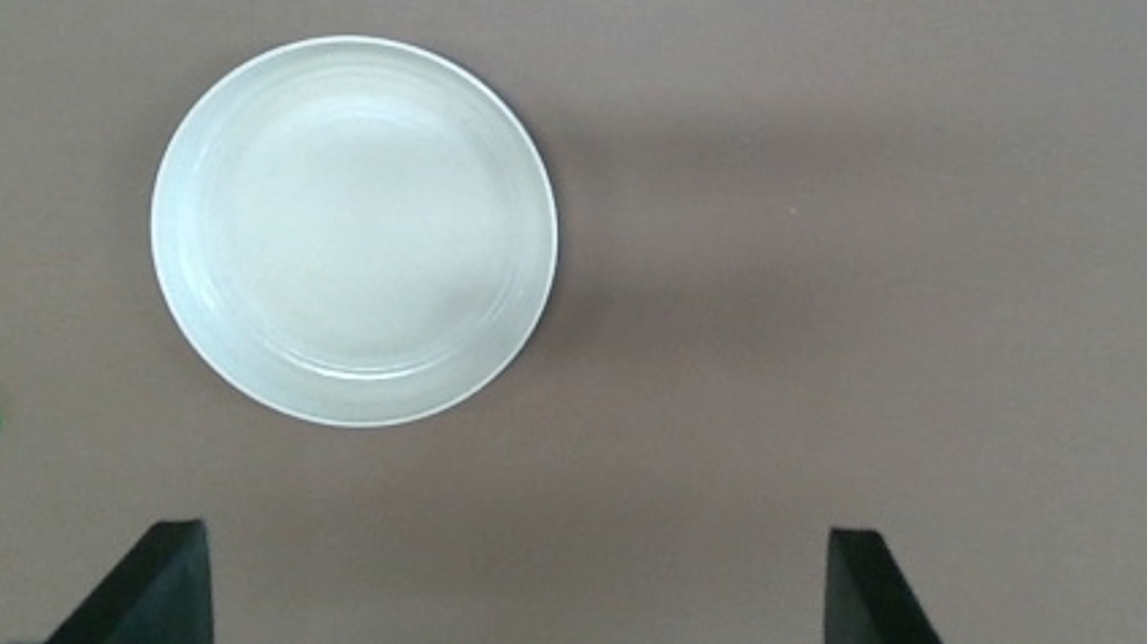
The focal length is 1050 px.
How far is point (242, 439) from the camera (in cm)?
55.9
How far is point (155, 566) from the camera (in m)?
0.133
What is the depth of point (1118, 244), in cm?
55.3
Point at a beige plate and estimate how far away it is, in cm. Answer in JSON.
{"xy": [355, 228], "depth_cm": 53.5}
